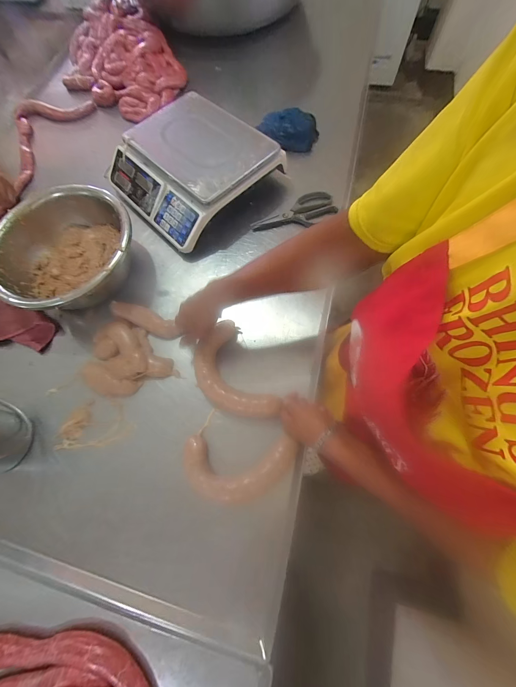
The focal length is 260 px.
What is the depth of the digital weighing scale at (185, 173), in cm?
63.2
